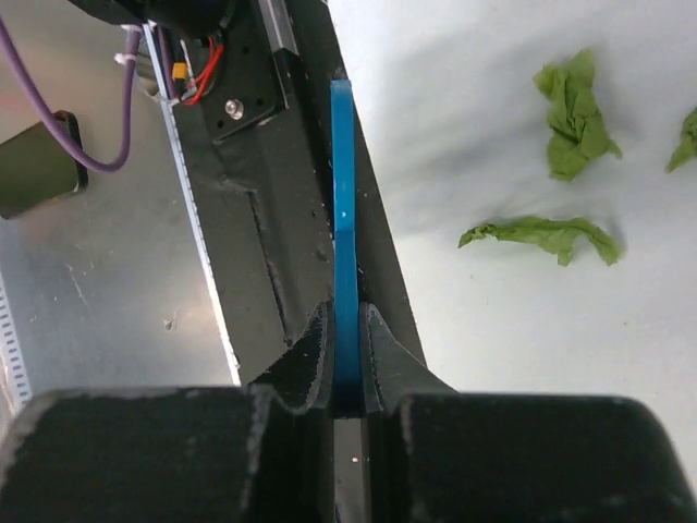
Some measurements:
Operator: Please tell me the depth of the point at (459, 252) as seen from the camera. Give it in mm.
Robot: 259
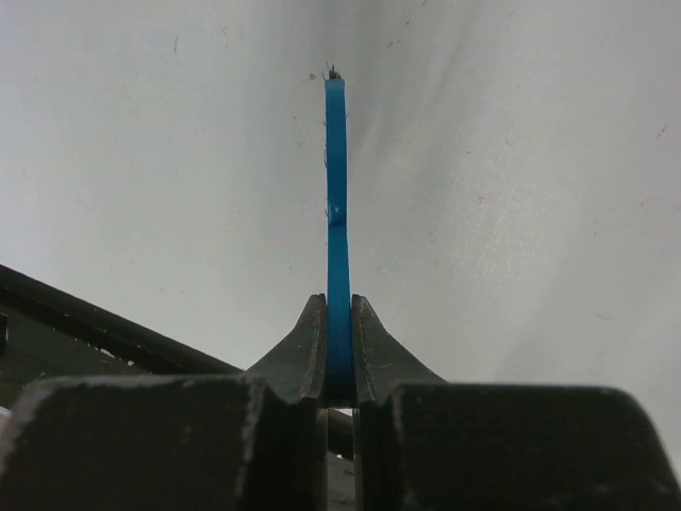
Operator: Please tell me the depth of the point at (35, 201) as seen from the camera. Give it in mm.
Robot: 361
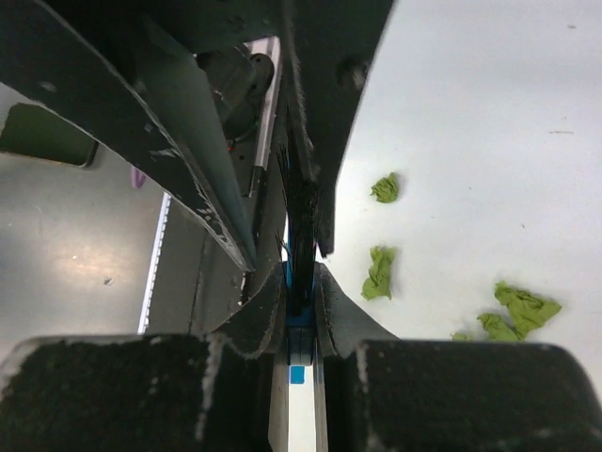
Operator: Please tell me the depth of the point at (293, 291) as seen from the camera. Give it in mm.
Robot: 109
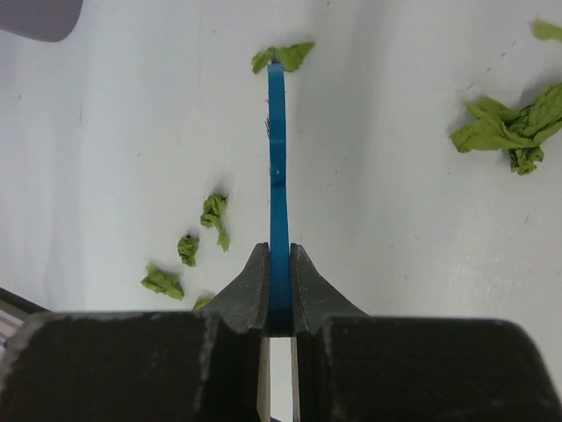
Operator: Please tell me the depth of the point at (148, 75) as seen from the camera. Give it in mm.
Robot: 435
